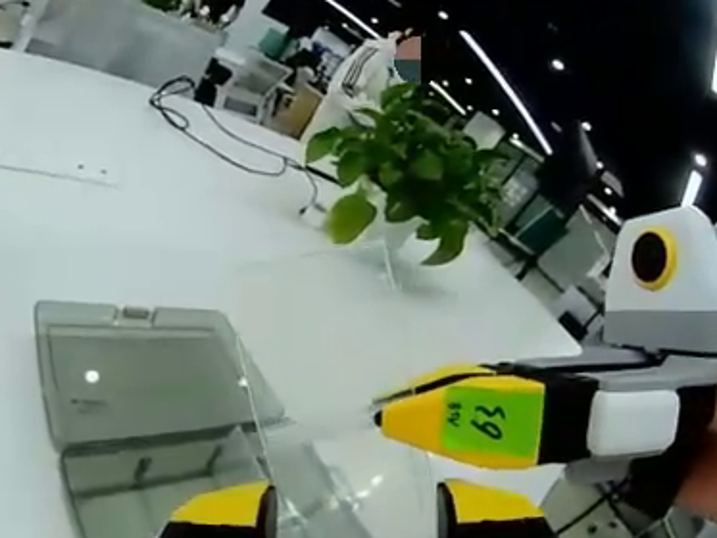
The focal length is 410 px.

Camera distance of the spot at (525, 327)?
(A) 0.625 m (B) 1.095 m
B
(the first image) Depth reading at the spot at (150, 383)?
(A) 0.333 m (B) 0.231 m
B
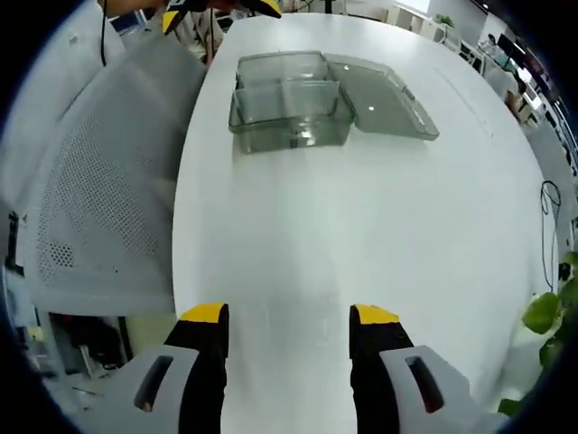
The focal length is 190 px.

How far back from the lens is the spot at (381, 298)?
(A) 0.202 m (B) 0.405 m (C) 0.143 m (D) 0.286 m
C
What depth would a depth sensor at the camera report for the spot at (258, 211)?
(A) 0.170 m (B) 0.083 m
A
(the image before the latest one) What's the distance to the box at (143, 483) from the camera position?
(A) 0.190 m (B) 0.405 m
A
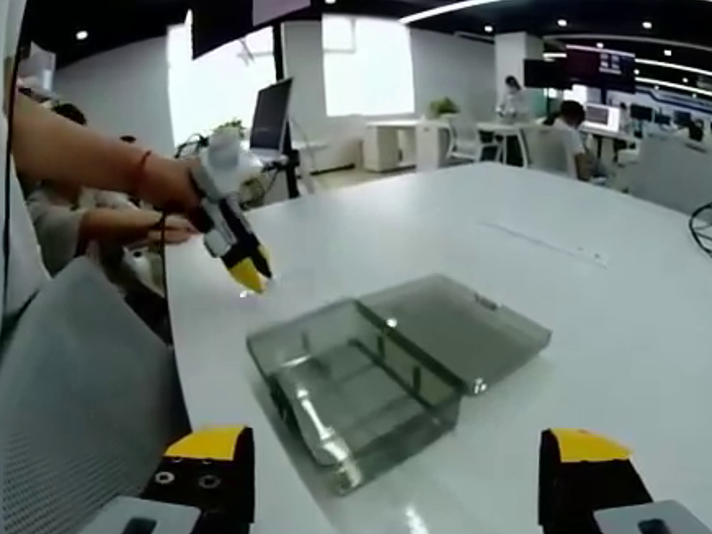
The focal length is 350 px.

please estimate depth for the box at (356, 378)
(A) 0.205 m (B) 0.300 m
B
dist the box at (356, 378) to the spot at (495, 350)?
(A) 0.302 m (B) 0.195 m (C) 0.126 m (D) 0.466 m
C
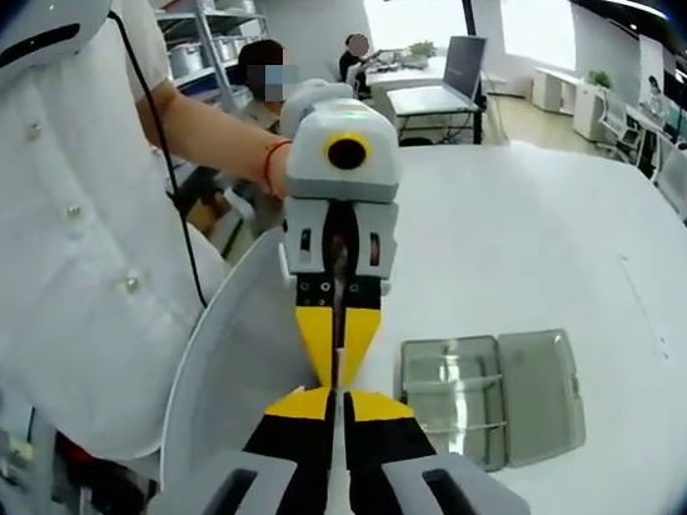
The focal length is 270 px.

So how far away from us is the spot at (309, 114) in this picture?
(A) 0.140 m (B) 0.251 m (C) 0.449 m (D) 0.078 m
A
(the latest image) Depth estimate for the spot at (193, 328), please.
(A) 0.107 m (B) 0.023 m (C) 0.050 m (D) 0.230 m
D
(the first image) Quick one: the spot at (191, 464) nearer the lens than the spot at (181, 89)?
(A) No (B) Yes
B
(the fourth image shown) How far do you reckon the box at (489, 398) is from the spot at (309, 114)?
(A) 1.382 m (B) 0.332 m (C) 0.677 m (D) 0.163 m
B
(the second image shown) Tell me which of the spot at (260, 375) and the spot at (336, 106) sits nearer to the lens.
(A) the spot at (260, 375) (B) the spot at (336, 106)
A
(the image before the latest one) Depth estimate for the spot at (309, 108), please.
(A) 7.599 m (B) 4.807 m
B
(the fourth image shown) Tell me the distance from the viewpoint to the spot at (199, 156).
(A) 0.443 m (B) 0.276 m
B
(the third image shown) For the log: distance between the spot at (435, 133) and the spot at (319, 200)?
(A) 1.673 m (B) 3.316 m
B
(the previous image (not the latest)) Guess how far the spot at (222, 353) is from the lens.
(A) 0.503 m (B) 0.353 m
B
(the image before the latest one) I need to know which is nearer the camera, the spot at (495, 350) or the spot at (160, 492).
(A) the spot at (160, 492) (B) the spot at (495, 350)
A
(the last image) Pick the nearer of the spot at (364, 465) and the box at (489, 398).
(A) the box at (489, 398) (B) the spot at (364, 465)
B
